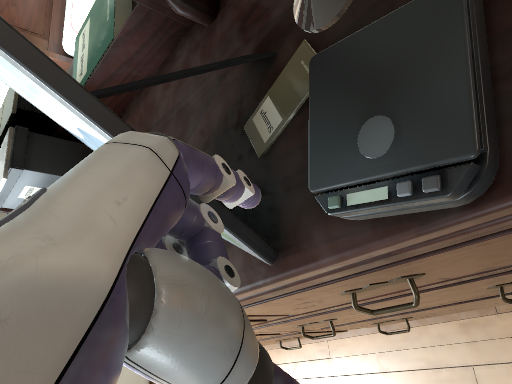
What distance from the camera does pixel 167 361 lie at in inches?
3.84

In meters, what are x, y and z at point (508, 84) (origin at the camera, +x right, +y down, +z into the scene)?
(0.163, -0.070, 0.275)

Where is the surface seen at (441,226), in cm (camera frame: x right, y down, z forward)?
(13.0, 2.4, 29.7)

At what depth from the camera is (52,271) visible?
0.255 feet

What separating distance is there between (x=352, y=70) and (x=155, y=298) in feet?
0.953

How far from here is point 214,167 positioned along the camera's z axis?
17.2 centimetres

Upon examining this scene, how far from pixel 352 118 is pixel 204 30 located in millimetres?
383

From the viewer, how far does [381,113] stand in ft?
1.017

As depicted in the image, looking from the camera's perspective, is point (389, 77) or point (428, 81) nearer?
point (428, 81)

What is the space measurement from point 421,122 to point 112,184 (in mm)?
234

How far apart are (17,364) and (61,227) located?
0.029 metres

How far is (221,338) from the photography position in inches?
4.08

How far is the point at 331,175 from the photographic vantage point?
1.110ft

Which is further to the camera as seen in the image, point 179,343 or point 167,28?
point 167,28

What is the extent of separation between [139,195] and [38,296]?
0.132 ft

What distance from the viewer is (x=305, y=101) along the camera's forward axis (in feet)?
1.403

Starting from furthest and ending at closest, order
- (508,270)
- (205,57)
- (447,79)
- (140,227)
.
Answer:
(205,57), (508,270), (447,79), (140,227)

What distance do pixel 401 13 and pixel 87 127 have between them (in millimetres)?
251

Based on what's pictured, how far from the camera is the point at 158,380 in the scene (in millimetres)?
103

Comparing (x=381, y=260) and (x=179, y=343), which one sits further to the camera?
(x=381, y=260)

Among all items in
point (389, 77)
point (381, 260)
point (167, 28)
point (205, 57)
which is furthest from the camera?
point (167, 28)

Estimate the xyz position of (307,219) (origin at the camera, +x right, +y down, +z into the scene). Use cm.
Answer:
(4.8, 2.6, 39.8)

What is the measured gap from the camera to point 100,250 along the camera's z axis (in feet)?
0.289
